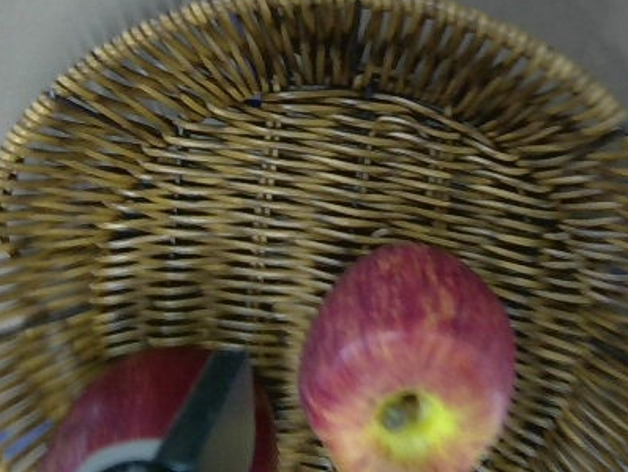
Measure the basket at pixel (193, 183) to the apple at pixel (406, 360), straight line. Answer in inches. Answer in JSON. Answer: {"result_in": 3.9}
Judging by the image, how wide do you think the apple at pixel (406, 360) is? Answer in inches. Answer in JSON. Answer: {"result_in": 2.7}
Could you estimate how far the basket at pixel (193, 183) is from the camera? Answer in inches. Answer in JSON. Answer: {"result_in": 10.3}
